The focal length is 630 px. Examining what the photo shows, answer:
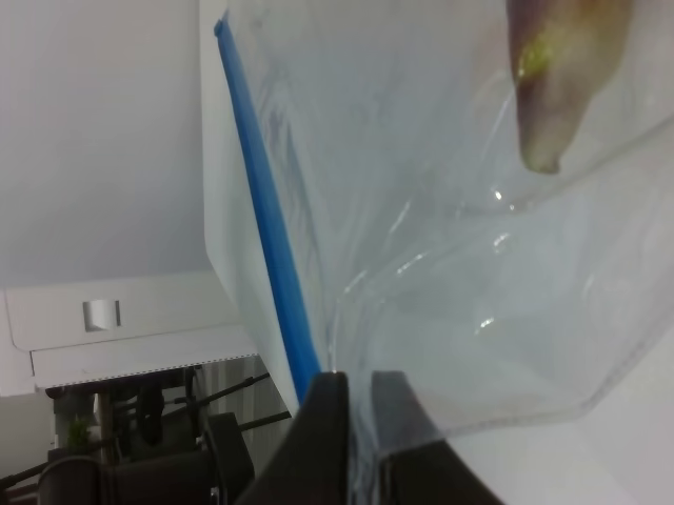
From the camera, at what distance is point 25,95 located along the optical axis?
0.713m

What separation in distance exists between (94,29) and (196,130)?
0.174 meters

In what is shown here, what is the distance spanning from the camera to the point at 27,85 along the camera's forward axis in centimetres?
70.7

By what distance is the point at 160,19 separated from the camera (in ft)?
2.340

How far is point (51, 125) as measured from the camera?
2.450 ft

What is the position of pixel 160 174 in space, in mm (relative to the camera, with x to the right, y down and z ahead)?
(-232, -110, 849)

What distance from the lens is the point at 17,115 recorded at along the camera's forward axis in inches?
28.47

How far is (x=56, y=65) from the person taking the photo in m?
0.705

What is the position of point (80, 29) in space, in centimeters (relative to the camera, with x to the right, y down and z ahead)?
(-27.3, -24.4, 69.0)

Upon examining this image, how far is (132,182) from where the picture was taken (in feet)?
2.760

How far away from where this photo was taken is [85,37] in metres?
0.697

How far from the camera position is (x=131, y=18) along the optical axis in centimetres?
70.1

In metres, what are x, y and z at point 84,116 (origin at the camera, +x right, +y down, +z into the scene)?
(-0.295, -0.166, 0.755)
